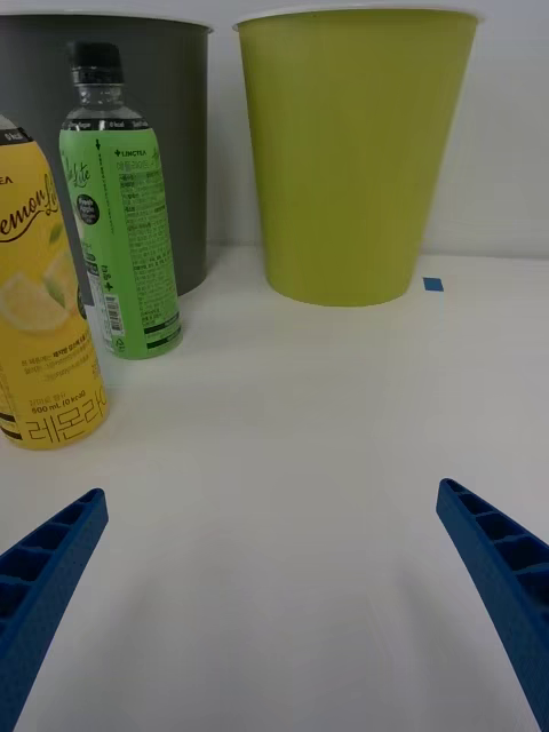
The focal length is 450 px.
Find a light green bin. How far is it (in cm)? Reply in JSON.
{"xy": [349, 161], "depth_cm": 36.0}
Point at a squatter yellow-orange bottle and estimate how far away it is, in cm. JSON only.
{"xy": [47, 333], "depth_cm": 23.3}
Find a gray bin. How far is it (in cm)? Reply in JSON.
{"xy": [172, 138], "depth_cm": 37.8}
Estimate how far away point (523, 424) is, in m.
0.283
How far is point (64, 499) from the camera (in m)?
0.235
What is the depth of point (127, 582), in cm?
19.5
